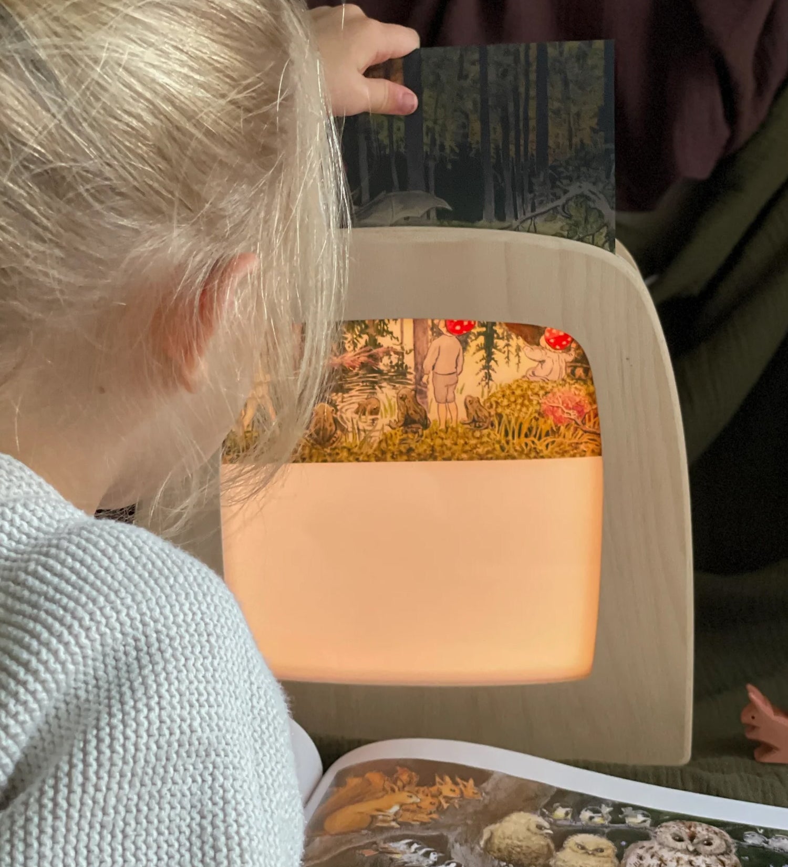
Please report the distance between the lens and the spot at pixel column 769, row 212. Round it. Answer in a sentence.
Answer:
The z-distance from the camera to the spot at pixel column 769, row 212 is 89 cm.
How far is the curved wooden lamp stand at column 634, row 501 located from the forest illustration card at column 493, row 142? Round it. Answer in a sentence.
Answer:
The estimated distance from the forest illustration card at column 493, row 142 to the curved wooden lamp stand at column 634, row 501 is 21 cm.
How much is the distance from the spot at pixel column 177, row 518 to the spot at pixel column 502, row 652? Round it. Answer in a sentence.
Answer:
The direct distance between the spot at pixel column 177, row 518 and the spot at pixel column 502, row 652 works out to 20 cm.
